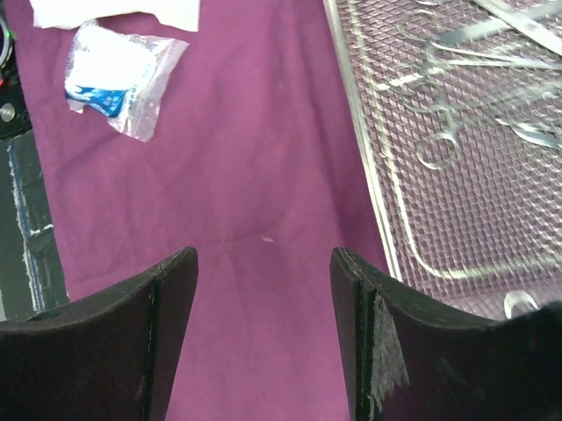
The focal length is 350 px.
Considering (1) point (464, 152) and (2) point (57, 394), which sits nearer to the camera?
(2) point (57, 394)

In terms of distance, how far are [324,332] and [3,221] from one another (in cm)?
38.1

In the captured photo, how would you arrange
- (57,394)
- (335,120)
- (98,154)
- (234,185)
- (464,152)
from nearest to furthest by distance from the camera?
(57,394), (464,152), (335,120), (234,185), (98,154)

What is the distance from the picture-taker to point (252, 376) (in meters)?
0.31

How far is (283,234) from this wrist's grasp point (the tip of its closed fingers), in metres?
0.15

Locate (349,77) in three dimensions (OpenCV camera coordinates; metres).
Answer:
(0.053, -0.108, 0.273)

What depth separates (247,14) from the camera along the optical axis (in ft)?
0.99

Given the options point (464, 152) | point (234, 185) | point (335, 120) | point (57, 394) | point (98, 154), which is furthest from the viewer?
point (98, 154)

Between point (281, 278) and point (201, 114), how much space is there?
0.17 meters

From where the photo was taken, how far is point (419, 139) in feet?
0.86

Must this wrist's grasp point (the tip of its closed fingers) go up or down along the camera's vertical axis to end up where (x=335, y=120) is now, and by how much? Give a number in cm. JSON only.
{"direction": "up", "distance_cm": 9.3}

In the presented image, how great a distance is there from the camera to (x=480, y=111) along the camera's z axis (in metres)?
0.25

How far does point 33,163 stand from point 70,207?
7.4 centimetres

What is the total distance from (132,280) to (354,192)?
0.21 m

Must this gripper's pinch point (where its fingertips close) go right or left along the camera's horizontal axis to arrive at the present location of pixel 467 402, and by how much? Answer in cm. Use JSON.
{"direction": "right", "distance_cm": 3.6}

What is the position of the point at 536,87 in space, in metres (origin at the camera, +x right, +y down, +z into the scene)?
(0.180, -0.089, 0.241)

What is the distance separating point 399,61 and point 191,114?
7.24 inches

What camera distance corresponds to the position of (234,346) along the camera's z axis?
0.31m

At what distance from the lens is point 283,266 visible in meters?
0.30

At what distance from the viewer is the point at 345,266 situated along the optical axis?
119mm

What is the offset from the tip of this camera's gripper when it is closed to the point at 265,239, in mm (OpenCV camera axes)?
(-6, 6, 153)

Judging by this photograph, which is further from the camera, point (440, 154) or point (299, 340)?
point (299, 340)

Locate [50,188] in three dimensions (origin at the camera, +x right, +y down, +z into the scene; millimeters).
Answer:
(-248, -28, 367)

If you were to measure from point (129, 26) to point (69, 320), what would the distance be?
346mm

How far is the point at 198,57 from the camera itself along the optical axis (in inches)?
12.45

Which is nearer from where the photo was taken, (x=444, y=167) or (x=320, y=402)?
(x=444, y=167)

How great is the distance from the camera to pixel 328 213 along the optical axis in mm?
286
